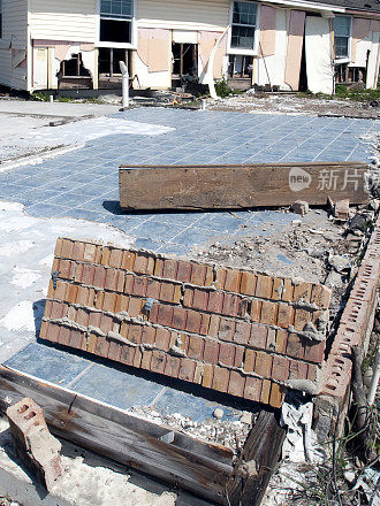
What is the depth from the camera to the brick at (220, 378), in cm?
289.1
